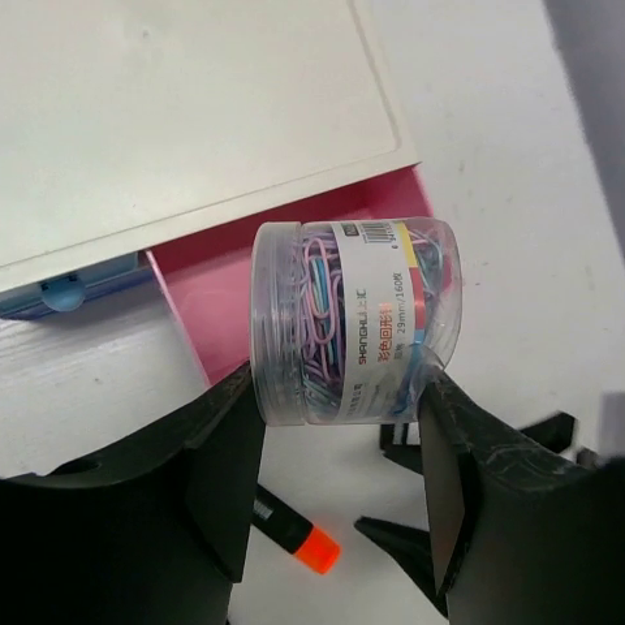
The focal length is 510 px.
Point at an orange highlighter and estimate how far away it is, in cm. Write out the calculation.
Location: (276, 520)
Edges: (280, 546), (302, 515)
Size in pixels = sqrt((302 - 280)^2 + (546 - 515)^2) = 38 px
True size ≈ 2.7 cm
Depth = focal length * true size / size in pixels = 510 * 2.7 / 38 = 36.2 cm
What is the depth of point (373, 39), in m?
0.265
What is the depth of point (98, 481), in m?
0.063
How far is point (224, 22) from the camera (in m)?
0.236
